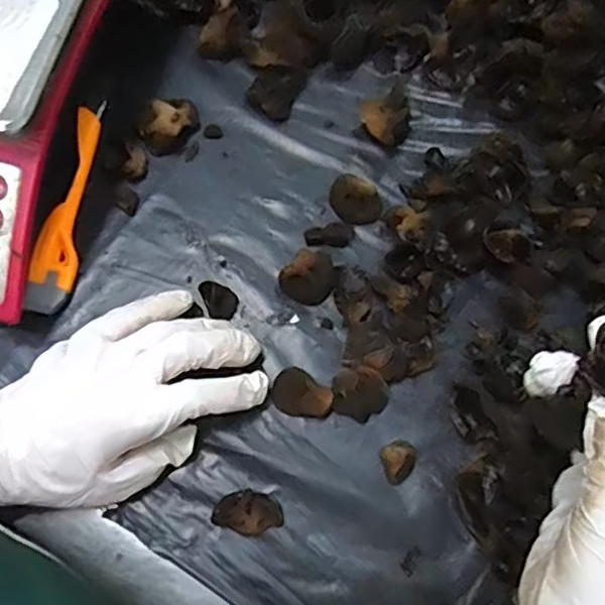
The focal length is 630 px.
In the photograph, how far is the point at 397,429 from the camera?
1.279 feet

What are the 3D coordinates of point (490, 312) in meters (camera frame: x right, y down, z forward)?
(0.124, 0.006, 0.418)

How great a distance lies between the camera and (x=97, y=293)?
404 mm

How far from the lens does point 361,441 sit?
386 millimetres

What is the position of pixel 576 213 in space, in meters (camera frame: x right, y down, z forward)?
(0.179, -0.058, 0.414)

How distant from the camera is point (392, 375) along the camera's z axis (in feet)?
1.261

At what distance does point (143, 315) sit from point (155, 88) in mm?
173

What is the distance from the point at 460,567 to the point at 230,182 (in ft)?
0.922

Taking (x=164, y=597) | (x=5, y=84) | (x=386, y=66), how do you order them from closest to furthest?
(x=5, y=84)
(x=164, y=597)
(x=386, y=66)

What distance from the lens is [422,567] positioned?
1.202 feet

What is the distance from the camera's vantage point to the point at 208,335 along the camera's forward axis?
0.356 m

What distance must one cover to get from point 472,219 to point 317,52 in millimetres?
163

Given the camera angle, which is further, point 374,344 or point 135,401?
point 374,344

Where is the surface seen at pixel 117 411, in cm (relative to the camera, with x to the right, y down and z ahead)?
(-9.6, 5.7, 32.7)

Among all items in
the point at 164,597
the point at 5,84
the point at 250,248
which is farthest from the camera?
the point at 250,248

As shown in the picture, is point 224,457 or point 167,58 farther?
point 167,58

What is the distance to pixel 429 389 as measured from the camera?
0.397 m

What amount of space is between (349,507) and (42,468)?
0.173 meters

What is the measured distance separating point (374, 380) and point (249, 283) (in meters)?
0.102

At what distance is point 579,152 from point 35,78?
0.343 m

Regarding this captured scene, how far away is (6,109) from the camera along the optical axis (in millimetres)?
319

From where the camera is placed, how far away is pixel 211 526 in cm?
37.0

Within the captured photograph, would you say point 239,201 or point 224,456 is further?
point 239,201
